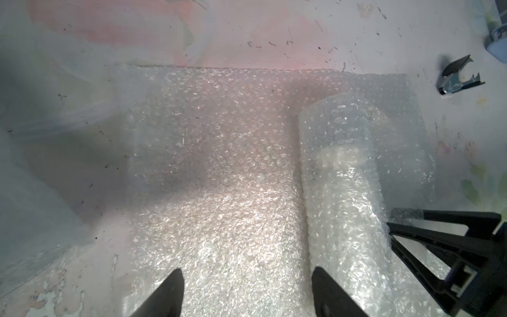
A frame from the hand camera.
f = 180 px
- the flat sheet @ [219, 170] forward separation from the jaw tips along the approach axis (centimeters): 11.7
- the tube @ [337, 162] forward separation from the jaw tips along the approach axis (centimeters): 11.5
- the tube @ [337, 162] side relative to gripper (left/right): right
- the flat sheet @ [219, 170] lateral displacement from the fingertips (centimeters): left by 3.3
